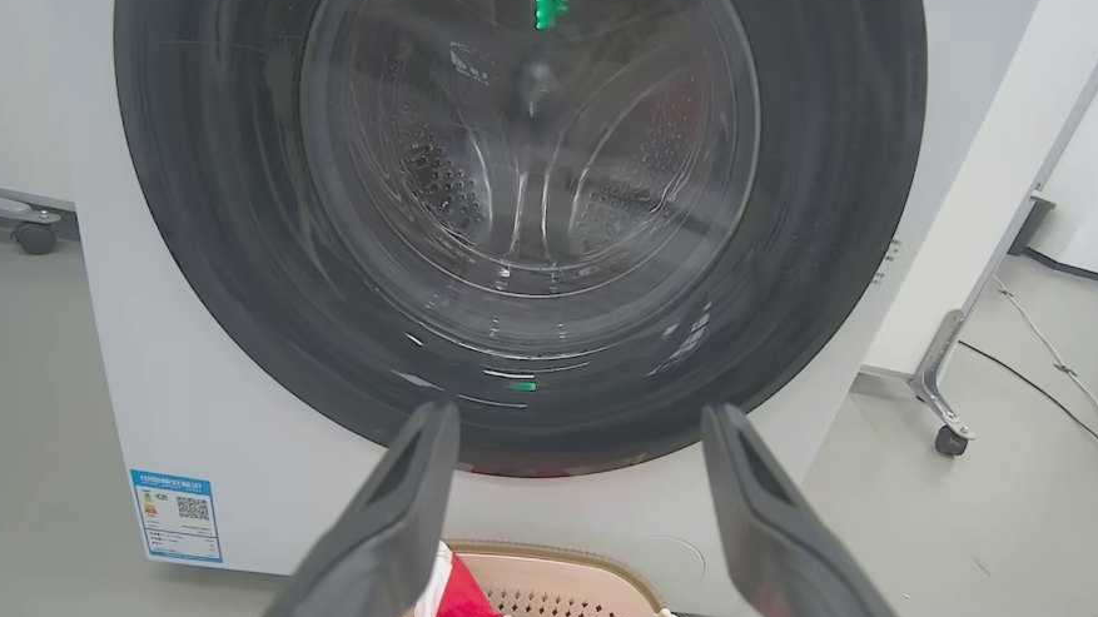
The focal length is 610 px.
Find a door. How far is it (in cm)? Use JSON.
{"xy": [520, 157], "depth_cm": 40.1}
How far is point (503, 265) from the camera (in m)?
0.43
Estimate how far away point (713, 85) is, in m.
0.37
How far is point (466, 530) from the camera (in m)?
0.52
